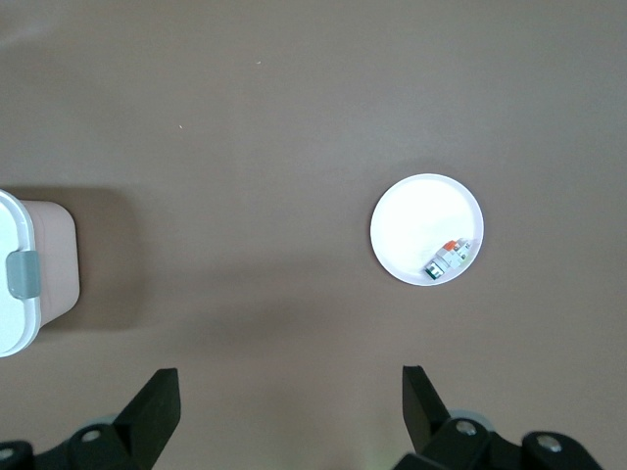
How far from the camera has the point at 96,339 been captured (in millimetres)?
681

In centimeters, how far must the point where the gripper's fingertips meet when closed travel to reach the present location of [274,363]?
54.0

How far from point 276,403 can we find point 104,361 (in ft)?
1.061

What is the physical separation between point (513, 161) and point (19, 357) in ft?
3.088

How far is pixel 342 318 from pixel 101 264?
1.429ft

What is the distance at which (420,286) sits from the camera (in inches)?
25.57

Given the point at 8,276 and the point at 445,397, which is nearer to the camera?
the point at 8,276

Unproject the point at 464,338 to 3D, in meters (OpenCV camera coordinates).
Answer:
(0.259, 0.177, 0.656)

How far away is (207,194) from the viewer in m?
0.646

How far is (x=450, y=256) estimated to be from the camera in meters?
0.616

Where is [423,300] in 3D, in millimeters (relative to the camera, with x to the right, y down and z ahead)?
(186, 109, 652)

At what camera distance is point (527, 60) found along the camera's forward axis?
0.604 meters

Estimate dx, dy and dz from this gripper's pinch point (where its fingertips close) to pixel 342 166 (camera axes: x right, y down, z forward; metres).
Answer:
(0.055, -0.176, 0.469)

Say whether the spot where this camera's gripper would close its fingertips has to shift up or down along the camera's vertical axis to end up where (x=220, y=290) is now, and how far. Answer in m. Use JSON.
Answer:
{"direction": "down", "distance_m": 0.034}

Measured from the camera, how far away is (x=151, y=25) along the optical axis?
61.9cm

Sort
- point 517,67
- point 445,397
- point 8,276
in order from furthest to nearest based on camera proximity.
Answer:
point 445,397
point 517,67
point 8,276

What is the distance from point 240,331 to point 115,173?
0.349 meters

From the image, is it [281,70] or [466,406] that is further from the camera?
[466,406]

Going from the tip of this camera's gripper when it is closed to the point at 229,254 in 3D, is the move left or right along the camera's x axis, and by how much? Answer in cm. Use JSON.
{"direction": "left", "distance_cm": 13.8}

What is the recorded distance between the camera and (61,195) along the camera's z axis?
2.150ft

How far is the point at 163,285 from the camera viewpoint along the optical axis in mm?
666

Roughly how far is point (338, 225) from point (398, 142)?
0.169 metres

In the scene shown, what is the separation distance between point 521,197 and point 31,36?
85.9 centimetres

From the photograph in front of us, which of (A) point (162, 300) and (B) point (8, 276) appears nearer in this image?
(B) point (8, 276)

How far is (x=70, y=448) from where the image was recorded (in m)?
0.099

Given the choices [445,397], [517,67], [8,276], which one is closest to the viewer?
[8,276]

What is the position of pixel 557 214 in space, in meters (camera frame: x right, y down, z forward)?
(0.405, -0.036, 0.628)
